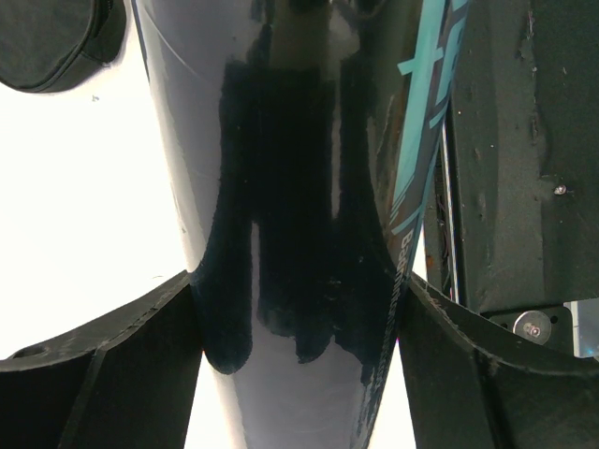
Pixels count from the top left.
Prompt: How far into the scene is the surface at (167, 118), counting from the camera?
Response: 8.3 cm

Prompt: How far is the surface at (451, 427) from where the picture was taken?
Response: 8.5 cm

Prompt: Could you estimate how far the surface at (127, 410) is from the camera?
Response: 8.7 cm

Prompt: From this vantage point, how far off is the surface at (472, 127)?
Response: 29.4 cm

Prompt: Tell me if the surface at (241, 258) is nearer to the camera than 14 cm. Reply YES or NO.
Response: YES

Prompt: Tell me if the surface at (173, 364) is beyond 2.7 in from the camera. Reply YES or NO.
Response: YES

